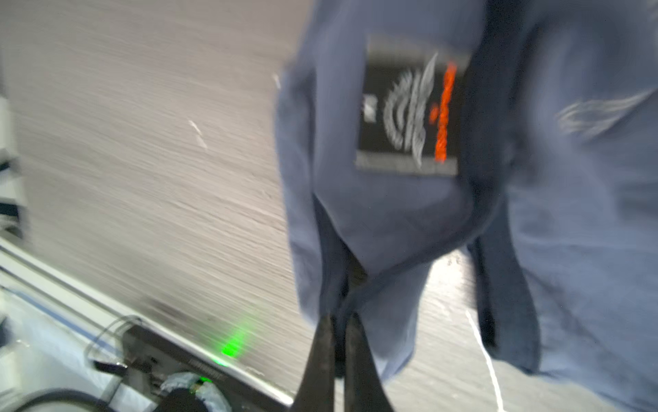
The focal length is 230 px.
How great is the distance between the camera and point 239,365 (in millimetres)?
201

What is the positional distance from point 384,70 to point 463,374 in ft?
0.563

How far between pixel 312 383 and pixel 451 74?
4.48 inches

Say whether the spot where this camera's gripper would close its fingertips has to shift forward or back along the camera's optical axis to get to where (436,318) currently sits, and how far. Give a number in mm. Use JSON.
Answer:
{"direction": "forward", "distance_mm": 47}

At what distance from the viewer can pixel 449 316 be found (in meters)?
0.138

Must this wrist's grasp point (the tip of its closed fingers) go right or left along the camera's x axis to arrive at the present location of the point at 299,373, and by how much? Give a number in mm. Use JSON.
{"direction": "left", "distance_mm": 28}

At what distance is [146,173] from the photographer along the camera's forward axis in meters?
0.179

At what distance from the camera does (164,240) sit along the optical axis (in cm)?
19.0

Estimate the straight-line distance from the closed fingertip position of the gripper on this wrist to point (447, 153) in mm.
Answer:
86

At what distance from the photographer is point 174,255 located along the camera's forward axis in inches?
7.52

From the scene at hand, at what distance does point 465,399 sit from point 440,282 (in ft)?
0.259

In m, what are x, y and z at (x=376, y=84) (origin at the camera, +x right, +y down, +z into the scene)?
(0.017, -0.044, 0.096)

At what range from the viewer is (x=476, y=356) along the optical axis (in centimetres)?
13.9

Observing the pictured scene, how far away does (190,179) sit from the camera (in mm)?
168

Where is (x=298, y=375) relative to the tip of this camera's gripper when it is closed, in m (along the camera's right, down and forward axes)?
(-0.029, 0.081, 0.090)

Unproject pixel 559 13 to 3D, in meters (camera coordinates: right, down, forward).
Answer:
(0.091, -0.070, 0.093)

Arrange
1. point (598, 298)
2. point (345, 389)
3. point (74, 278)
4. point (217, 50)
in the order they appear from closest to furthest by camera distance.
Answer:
point (345, 389), point (598, 298), point (217, 50), point (74, 278)

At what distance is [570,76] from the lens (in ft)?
0.314

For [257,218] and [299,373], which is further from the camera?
[299,373]

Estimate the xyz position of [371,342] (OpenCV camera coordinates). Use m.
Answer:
(0.016, 0.058, 0.099)

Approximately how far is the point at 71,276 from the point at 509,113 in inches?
15.54

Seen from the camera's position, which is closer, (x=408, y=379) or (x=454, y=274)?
(x=454, y=274)

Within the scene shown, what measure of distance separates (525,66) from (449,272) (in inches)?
3.94

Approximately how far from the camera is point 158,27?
5.80 inches

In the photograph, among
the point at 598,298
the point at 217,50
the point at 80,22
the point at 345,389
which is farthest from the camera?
the point at 80,22

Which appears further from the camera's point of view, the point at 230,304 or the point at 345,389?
the point at 230,304

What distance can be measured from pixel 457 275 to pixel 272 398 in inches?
7.25
